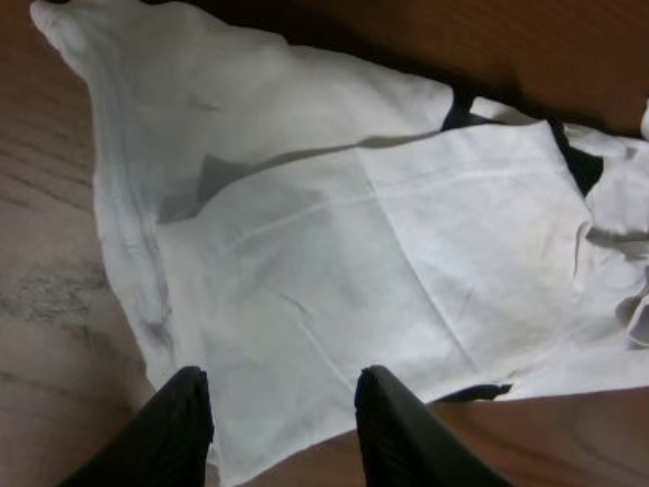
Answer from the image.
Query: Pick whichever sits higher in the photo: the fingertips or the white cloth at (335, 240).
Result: The white cloth at (335, 240).
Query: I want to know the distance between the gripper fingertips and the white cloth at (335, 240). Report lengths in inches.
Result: 4 in.
